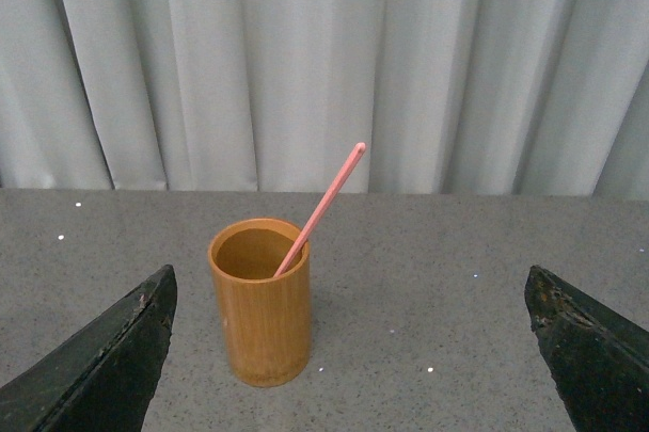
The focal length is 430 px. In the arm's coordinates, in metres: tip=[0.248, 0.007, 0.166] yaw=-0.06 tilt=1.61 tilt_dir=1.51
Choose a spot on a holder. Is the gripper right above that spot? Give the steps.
Holder: pixel (262, 316)
Where the gripper would land: below the image
Gap right in the image ≈ -0.049 m
Gap up in the image ≈ 0.161 m
Image right, in the arm's axes = (cos(yaw), sin(yaw)) = (cos(-0.06), sin(-0.06)) = (0.998, -0.060)
Image up, in the arm's axes = (-sin(yaw), cos(yaw)) = (0.060, 0.998)
Move = gap right * image right + gap up * image up = -0.049 * (0.998, -0.060) + 0.161 * (0.060, 0.998) = (-0.039, 0.164) m
New position = tip + move = (0.248, 0.007) + (-0.039, 0.164) = (0.209, 0.171) m
Distance to move = sqrt((-0.039)^2 + 0.164^2) = 0.169 m
Lined up (within 0.02 m)? 0.169 >= 0.02, so no
